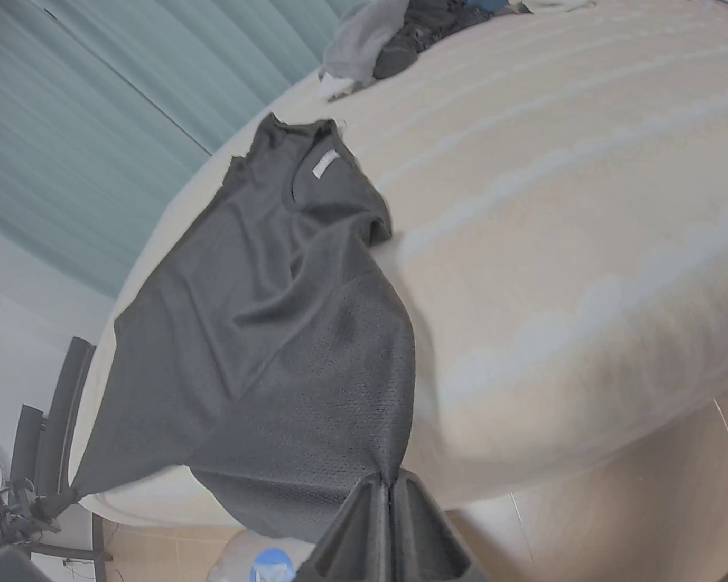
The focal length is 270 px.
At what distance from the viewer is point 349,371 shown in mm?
118

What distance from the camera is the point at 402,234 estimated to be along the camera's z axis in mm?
154

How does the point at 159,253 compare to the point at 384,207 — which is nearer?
the point at 384,207

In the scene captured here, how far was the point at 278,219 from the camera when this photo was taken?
0.25m

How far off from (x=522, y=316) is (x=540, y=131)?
0.13 metres

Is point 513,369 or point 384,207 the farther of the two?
point 384,207

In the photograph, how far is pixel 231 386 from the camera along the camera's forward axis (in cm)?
17.4

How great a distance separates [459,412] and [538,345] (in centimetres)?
3.9

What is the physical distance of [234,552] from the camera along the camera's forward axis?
282 mm

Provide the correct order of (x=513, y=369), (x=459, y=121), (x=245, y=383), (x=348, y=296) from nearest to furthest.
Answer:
(x=513, y=369) → (x=348, y=296) → (x=245, y=383) → (x=459, y=121)

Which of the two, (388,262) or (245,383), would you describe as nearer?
(388,262)

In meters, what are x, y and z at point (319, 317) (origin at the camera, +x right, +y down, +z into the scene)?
(-0.024, 0.014, 0.147)

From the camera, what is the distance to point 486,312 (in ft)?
0.34

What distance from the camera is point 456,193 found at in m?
0.15

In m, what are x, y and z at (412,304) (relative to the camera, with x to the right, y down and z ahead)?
(0.022, 0.006, 0.125)

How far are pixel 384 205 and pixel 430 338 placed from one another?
100mm

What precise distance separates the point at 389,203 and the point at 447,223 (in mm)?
52

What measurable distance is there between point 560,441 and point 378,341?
89 millimetres

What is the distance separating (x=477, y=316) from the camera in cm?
10.5

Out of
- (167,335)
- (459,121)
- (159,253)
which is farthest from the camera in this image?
(159,253)

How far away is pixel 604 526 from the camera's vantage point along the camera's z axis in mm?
230

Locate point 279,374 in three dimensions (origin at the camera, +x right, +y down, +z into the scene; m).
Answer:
(-0.048, 0.046, 0.147)

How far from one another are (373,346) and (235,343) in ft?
0.41
